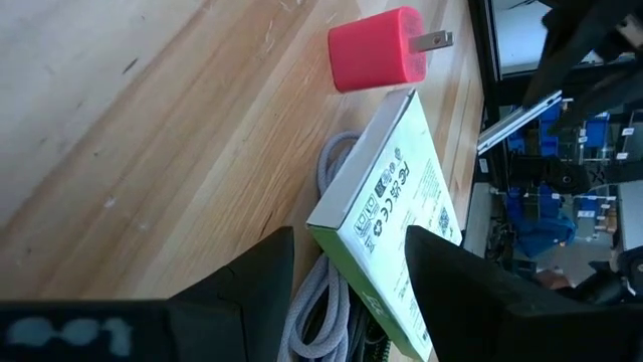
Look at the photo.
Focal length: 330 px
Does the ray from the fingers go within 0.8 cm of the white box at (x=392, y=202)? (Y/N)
N.

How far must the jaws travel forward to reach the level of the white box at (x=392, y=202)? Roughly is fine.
3 cm.

